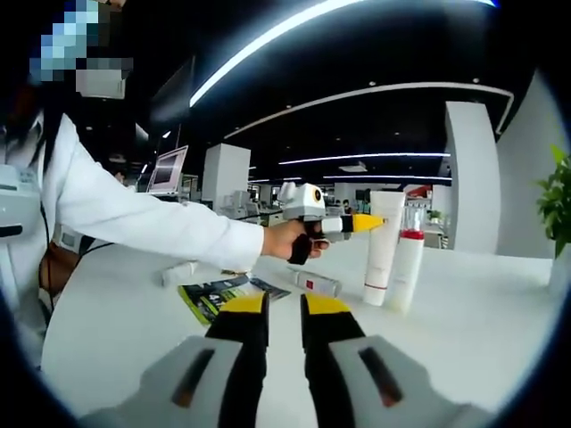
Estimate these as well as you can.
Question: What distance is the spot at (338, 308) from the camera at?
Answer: Somewhere near 9.2 cm.

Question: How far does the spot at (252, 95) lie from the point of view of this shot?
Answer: It's about 280.7 cm away.

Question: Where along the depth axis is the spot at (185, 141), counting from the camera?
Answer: About 480.2 cm from the camera.

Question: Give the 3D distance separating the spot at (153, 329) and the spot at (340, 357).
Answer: Close to 22.4 cm.

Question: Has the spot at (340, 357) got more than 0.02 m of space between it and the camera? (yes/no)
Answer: Yes.

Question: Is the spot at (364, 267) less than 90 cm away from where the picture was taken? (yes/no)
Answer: Yes.

